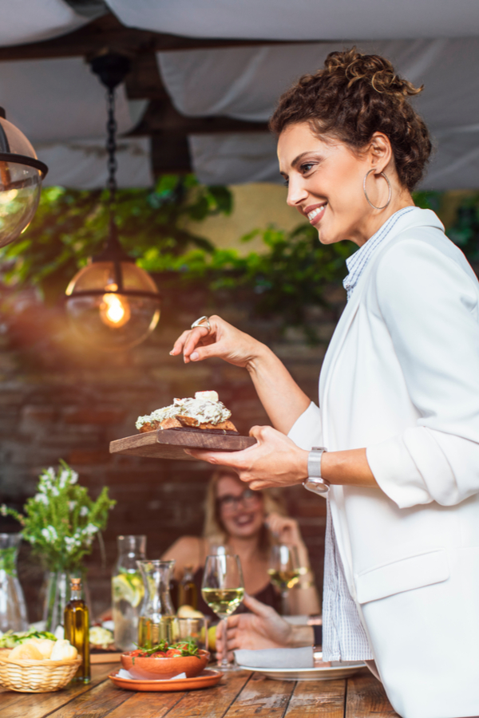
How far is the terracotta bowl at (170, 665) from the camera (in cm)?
131.4
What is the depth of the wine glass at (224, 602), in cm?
153.0
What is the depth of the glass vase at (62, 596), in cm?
179.0
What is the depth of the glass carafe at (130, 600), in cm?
175.1
